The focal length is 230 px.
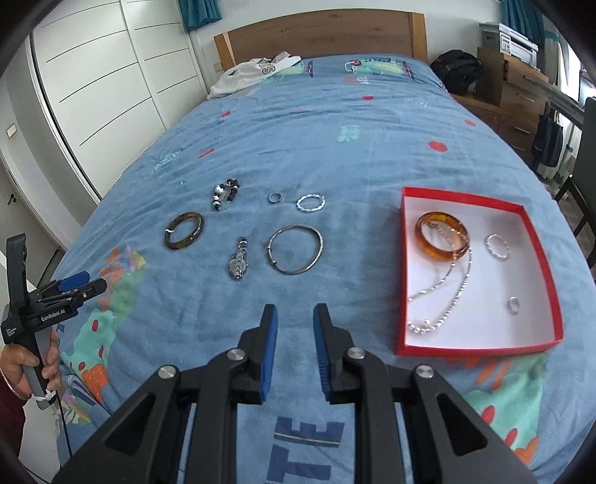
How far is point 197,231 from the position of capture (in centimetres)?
33.3

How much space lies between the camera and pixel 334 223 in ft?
0.942

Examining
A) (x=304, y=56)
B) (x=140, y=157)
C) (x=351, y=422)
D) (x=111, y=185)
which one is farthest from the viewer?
(x=304, y=56)

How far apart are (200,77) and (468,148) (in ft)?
6.852

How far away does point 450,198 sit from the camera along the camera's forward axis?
0.250m

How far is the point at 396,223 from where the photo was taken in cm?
27.0

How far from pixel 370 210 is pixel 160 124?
1.580m

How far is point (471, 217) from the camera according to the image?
252mm

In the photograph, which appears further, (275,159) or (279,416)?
(275,159)

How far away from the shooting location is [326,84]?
81.2 cm

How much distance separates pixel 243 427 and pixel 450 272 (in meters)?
0.274

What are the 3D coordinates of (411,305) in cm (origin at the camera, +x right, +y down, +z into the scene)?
(11.9, 5.7, 20.7)

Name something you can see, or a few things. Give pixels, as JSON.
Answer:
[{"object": "amber bangle", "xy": [443, 236]}, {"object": "wooden headboard", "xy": [321, 31]}, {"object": "silver chain", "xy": [460, 292]}, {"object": "wooden dresser", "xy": [521, 86]}, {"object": "red box", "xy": [525, 273]}, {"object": "black bag", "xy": [459, 70]}]

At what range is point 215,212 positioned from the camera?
0.354 meters

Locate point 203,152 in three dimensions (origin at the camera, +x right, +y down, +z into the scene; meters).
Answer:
(-0.243, -0.259, 0.533)

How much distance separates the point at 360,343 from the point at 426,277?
0.106 m

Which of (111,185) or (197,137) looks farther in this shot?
(111,185)

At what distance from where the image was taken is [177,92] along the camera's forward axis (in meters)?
1.253
